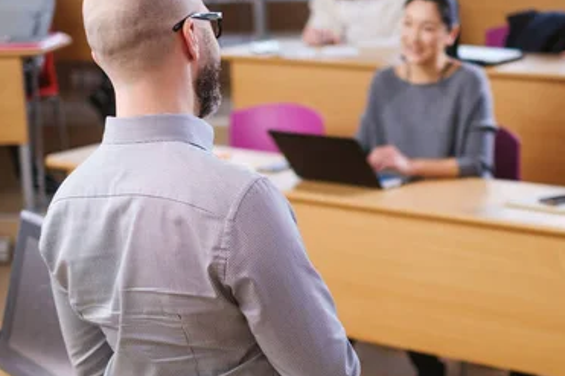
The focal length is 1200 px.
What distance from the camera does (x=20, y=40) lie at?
19.9 feet

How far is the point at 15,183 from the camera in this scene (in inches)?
261

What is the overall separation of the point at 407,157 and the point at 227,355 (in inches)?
98.0

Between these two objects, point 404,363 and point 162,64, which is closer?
point 162,64

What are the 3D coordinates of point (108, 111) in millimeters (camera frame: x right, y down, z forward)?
(-1024, -450, 7134)

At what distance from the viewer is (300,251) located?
55.8 inches

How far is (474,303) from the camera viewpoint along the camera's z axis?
3.27m

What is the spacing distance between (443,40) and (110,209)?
2.48m

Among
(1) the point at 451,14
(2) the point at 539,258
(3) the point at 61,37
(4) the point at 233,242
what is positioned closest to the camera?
(4) the point at 233,242

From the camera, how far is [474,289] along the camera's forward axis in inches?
129

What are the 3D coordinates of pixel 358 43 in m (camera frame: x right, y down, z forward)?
(0.36, -0.68, 5.61)

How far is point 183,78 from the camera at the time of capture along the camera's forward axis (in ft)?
4.72

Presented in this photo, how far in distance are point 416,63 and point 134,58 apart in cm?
251

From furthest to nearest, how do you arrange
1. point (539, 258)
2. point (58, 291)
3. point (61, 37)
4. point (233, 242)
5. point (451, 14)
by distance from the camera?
point (61, 37) > point (451, 14) > point (539, 258) > point (58, 291) > point (233, 242)

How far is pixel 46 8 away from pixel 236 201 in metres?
5.28

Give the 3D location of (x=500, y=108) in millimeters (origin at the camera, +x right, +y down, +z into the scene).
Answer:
(907, -330, 4947)

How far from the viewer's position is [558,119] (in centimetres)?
483

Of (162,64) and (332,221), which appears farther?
(332,221)

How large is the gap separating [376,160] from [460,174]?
0.27 metres

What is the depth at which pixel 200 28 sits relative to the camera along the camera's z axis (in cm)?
142

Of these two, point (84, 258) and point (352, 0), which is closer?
point (84, 258)

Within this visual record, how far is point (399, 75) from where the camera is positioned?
3.90 metres

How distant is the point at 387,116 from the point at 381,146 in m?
0.10
